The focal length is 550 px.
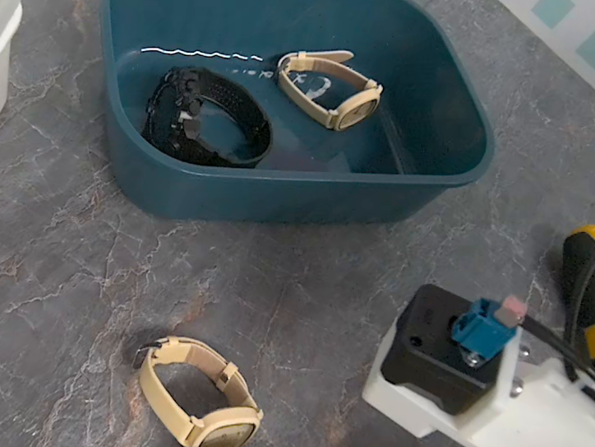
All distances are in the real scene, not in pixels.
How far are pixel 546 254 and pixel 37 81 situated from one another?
0.381 m

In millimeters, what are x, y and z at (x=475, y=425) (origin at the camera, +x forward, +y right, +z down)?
(215, 57, 65)

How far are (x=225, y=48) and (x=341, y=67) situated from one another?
3.35 inches

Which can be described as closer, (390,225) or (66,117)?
(66,117)

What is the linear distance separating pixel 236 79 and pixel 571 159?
0.947ft

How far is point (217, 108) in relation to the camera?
0.399m

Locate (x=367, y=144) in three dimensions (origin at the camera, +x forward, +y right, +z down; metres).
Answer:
(0.448, 0.045, -0.054)

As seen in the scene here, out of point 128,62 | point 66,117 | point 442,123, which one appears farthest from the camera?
point 442,123

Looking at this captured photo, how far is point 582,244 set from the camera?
451mm

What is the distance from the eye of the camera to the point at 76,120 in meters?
0.349

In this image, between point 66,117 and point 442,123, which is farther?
point 442,123

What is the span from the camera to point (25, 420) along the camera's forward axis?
24.4cm

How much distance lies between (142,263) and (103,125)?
0.333 ft

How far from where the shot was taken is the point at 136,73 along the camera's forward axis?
1.265 feet

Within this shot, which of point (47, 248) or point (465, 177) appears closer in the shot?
point (47, 248)

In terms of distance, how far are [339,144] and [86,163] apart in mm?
189

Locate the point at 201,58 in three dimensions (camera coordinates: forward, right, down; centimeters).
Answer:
(41.7, -7.4, -11.6)

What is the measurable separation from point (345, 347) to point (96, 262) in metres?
0.156

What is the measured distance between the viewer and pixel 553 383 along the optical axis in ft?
0.754

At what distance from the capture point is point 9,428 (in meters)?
0.239

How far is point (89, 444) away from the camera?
0.832 ft

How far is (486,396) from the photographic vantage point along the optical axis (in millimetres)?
214

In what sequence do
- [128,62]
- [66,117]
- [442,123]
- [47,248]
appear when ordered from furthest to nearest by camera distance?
[442,123] > [128,62] > [66,117] > [47,248]
